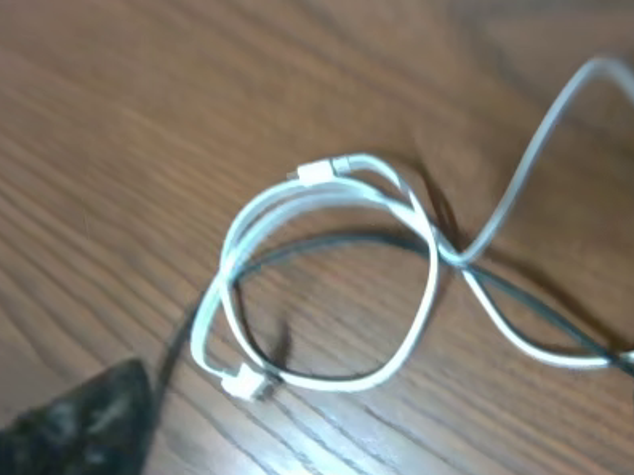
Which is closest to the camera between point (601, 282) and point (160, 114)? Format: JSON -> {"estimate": "point (601, 282)"}
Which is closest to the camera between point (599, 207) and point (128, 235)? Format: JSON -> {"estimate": "point (599, 207)"}
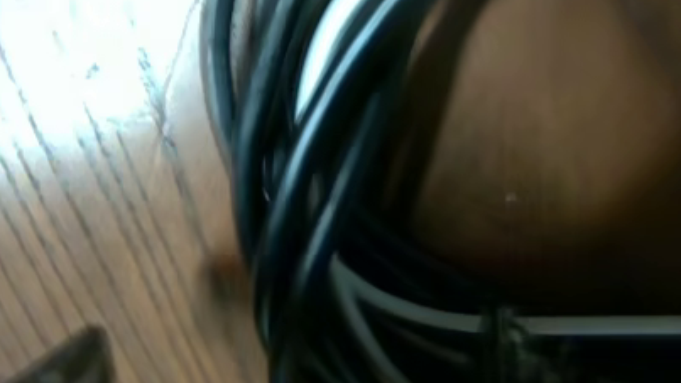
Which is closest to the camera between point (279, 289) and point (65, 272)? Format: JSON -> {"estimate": "point (279, 289)"}
